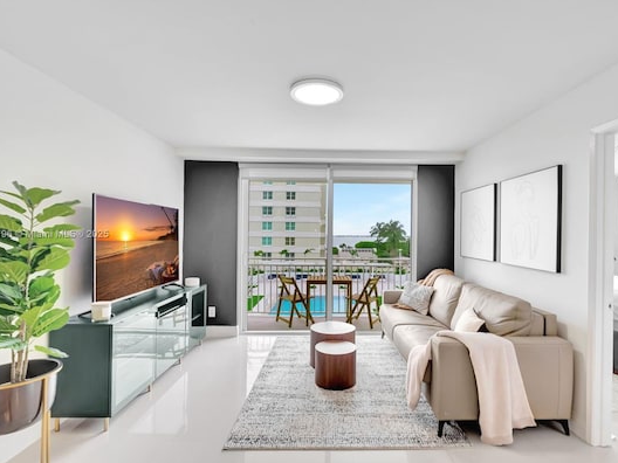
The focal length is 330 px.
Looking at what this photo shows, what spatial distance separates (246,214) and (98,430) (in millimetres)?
2977

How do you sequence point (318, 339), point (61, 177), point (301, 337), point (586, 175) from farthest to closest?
point (301, 337) > point (318, 339) > point (61, 177) > point (586, 175)

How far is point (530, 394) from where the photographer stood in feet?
7.26

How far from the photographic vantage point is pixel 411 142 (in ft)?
12.4

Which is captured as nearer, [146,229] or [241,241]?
[146,229]

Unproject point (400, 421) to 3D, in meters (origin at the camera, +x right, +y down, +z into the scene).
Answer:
(0.69, 1.41, 2.41)

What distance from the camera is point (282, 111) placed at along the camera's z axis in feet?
9.62

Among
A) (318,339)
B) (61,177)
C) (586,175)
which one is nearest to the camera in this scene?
(586,175)

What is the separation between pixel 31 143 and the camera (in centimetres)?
231

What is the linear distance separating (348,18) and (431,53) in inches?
23.0

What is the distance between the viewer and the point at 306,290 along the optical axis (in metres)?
4.96

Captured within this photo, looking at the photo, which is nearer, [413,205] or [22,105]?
[22,105]

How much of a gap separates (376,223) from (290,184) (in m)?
1.34

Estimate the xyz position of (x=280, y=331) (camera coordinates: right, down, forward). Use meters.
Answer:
(-0.39, 1.42, 4.72)

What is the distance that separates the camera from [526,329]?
7.78ft

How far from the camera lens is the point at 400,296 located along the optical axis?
4.26m

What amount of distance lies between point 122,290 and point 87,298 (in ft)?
0.81

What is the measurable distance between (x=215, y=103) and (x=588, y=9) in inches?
96.8

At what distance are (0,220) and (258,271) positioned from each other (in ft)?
12.6

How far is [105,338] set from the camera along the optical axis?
2.46 meters

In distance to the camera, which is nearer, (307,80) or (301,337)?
(307,80)

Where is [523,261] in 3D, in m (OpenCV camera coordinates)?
(1.90, 0.26, 2.80)

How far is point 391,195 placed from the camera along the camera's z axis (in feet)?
15.4
